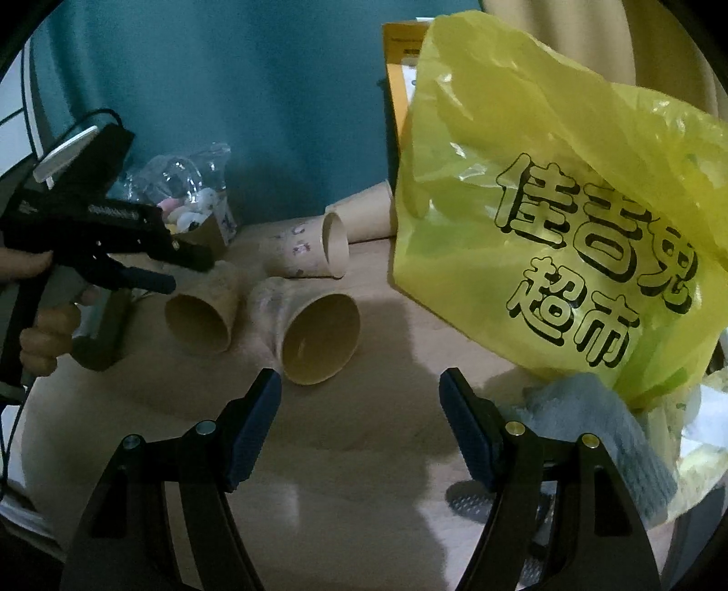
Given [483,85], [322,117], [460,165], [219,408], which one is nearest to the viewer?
[483,85]

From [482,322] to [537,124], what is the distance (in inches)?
6.01

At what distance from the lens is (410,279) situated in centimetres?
24.6

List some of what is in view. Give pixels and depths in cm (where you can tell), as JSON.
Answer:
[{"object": "grey glove", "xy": [605, 436]}, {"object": "yellow plastic bag", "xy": [568, 227], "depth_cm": 14.9}, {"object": "round wooden table", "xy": [345, 454], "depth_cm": 16.8}]

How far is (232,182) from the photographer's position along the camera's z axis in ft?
1.379

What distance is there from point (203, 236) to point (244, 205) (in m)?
0.127

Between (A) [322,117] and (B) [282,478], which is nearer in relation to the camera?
(B) [282,478]

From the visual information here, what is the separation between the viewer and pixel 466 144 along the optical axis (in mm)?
171

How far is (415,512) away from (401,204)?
0.252 m

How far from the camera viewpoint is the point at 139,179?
1.146 feet

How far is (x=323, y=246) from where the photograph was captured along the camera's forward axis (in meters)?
0.269

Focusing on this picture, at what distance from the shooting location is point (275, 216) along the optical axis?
0.470 meters

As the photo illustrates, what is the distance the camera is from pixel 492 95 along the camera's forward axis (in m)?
0.129

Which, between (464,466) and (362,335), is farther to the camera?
(362,335)

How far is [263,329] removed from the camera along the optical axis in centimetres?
20.4

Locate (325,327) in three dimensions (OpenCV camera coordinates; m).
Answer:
(-0.029, 0.024, 0.222)

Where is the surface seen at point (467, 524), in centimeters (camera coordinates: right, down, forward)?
(6.4, 13.6, 11.7)

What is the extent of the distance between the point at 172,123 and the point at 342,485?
1.787 feet
